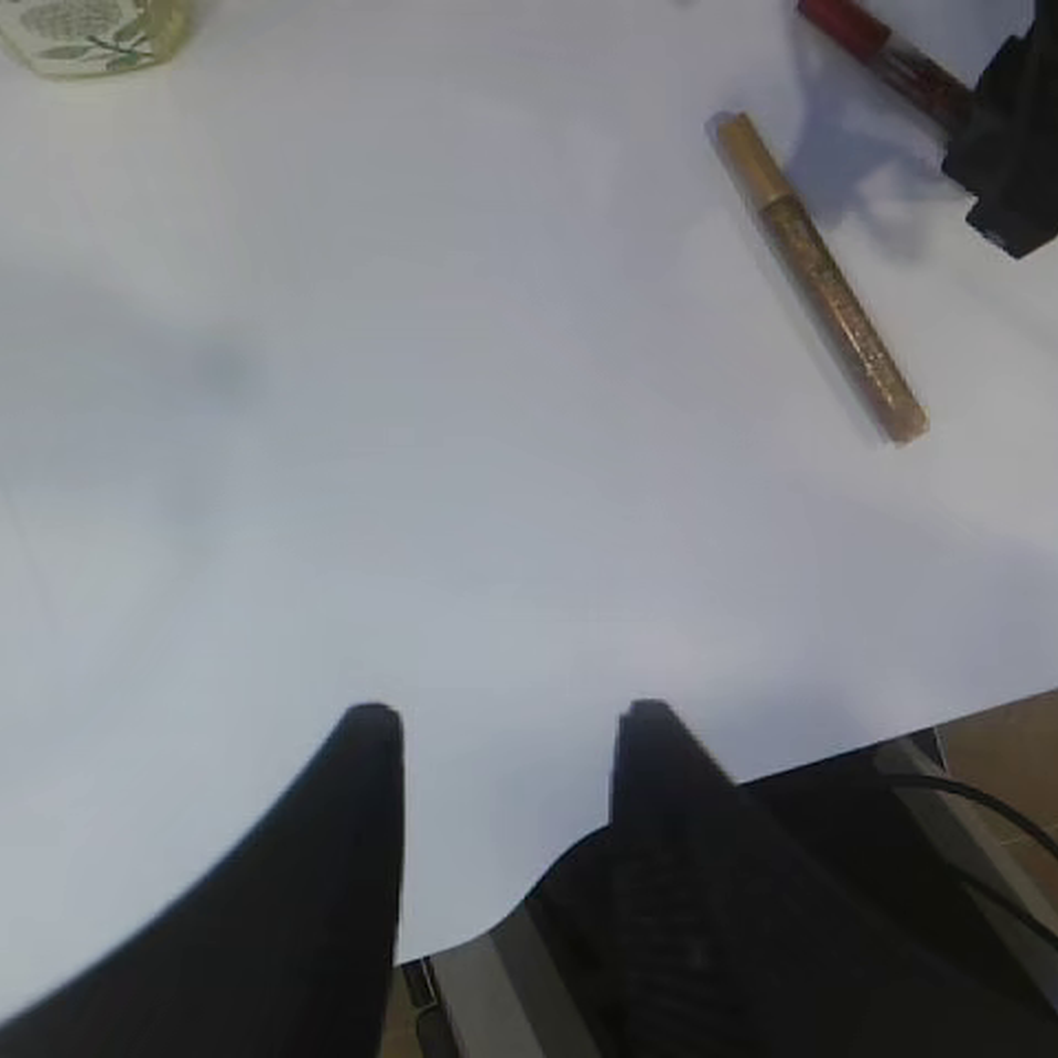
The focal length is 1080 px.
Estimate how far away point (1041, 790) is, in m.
1.130
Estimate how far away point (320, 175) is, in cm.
37.0
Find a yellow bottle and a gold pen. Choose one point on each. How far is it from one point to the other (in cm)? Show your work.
Yellow bottle: pixel (65, 38), depth ~ 32.8 cm
Gold pen: pixel (785, 219), depth ~ 37.6 cm
Gap in the image plane ~ 23.3 cm
Depth gap = 37.6 - 32.8 = 4.8 cm
Straight-line distance = sqrt(gap in the image plane**2 + depth gap**2) = sqrt(23.3**2 + 4.8**2) = 23.8 cm
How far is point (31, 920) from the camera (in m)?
0.360
